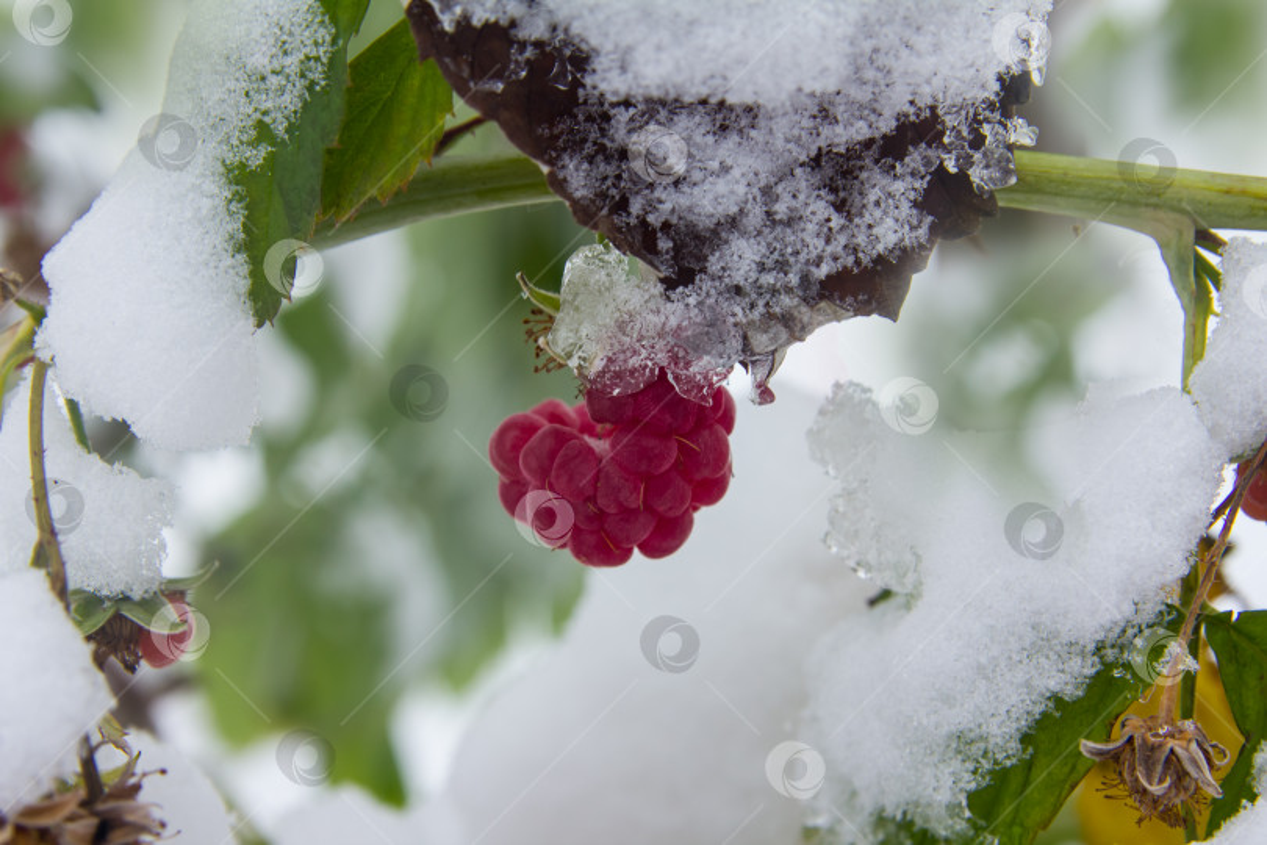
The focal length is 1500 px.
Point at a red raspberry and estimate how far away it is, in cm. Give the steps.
Pixel: (613, 470)
Endpoints: (498, 489), (729, 451)
Span in pixels = sqrt((729 - 498)^2 + (489 - 451)^2) = 234 px
Physical span: about 2.0 cm
Depth = focal length * physical span / span in pixels = 1500 * 2.0 / 234 = 12.8 cm
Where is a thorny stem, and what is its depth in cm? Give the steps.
Pixel: (43, 490)
Endpoints: (36, 359), (61, 603)
Span in pixels = sqrt((61 - 36)^2 + (603 - 359)^2) = 245 px
Physical span: about 1.8 cm
Depth = focal length * physical span / span in pixels = 1500 * 1.8 / 245 = 11.0 cm
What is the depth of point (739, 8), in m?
0.10
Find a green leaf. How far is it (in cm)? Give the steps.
Pixel: (385, 124)
Endpoints: (343, 219), (416, 44)
Span in pixels = sqrt((416 - 343)^2 + (219 - 44)^2) = 190 px
Physical span: about 1.5 cm
Depth = focal length * physical span / span in pixels = 1500 * 1.5 / 190 = 11.8 cm
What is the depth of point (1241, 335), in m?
0.12
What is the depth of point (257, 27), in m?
0.11
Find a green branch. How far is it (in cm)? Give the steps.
Pixel: (445, 196)
Endpoints: (313, 233), (538, 168)
Span in pixels = sqrt((538 - 313)^2 + (233 - 168)^2) = 234 px
Physical span: about 1.9 cm
Depth = focal length * physical span / span in pixels = 1500 * 1.9 / 234 = 12.2 cm
